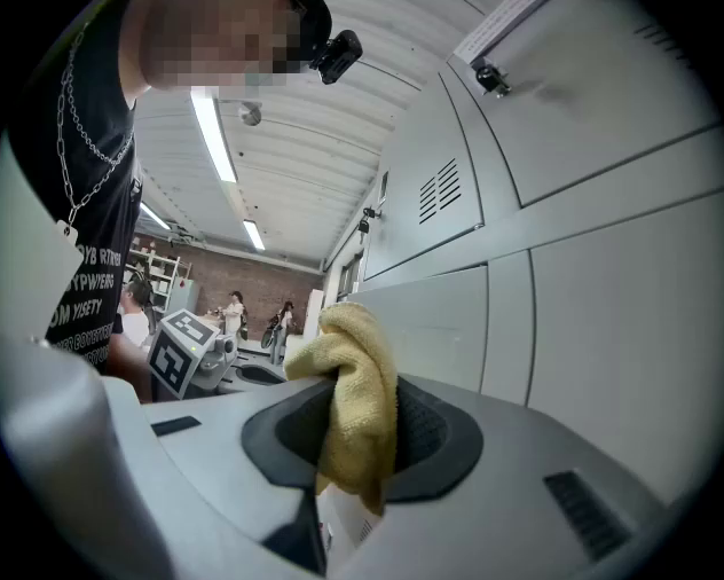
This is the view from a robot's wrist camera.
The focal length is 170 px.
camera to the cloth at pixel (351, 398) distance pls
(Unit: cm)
7.8 centimetres
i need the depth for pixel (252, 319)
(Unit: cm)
419.4 centimetres
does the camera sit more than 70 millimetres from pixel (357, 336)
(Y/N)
Y
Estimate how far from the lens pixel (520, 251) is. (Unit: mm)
81 millimetres
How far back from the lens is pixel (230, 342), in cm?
21.2 centimetres
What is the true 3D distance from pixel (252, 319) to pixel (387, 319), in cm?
502.5 centimetres
